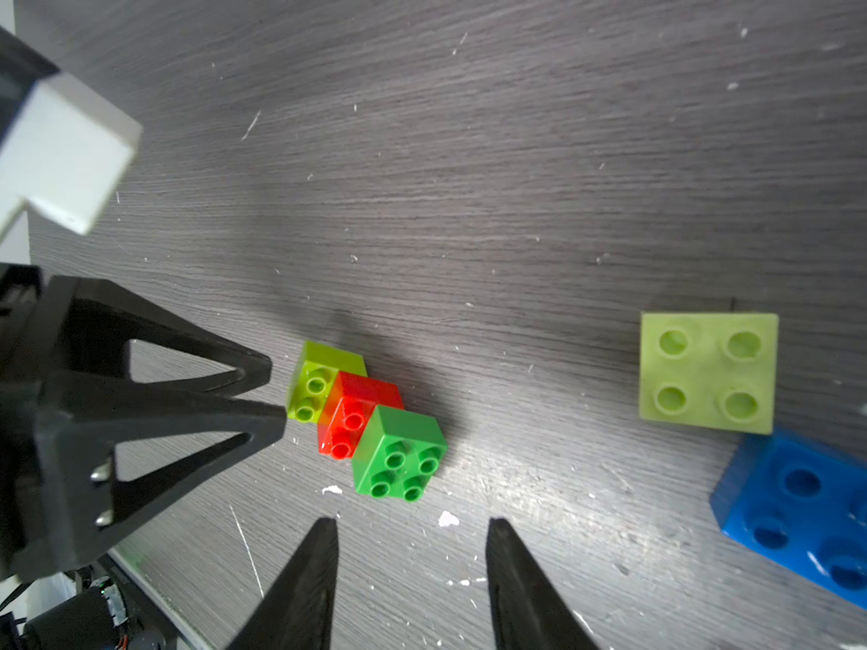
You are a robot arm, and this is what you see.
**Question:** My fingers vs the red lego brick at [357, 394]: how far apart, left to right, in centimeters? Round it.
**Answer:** Close to 3 cm to the left.

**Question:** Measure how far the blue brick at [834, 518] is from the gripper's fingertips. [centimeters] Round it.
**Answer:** Roughly 11 cm.

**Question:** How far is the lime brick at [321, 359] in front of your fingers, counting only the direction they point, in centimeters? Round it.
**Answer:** Looks like 8 cm.

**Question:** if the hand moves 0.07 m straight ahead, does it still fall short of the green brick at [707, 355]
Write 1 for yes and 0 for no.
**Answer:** 0

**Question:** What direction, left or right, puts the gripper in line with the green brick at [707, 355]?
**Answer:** Right!

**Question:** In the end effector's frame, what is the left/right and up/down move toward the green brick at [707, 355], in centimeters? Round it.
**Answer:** Move the gripper 8 cm to the right and 3 cm up.

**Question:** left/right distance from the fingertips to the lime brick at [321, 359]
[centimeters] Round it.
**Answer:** It's 5 cm to the left.

